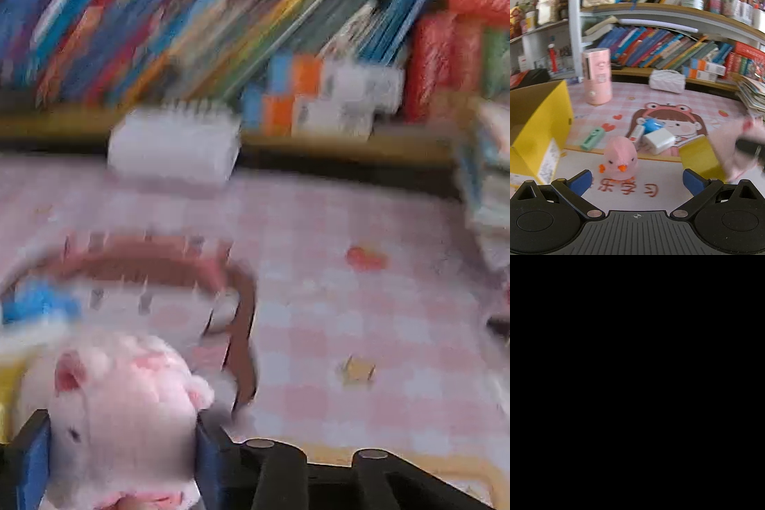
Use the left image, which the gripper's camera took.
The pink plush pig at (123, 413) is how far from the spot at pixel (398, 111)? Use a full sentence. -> The distance of the spot at pixel (398, 111) from the pink plush pig at (123, 413) is about 54.4 centimetres.
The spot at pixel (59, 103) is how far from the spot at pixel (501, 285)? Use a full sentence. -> The distance of the spot at pixel (501, 285) from the spot at pixel (59, 103) is about 55.7 centimetres.
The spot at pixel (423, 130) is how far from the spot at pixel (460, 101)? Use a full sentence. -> The distance of the spot at pixel (460, 101) from the spot at pixel (423, 130) is about 9.4 centimetres.
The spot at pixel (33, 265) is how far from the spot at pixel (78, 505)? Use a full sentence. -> The distance of the spot at pixel (78, 505) from the spot at pixel (33, 265) is about 32.2 centimetres.
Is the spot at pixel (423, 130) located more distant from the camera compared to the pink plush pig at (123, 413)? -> Yep
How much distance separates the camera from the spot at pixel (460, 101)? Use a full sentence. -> The spot at pixel (460, 101) appears at a camera distance of 60.9 centimetres.
